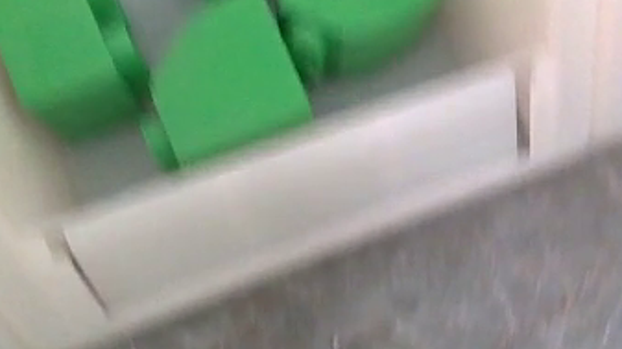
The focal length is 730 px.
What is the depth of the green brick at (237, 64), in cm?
14.5
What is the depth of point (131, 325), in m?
0.140
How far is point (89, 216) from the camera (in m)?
0.127
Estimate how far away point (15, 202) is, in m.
0.122
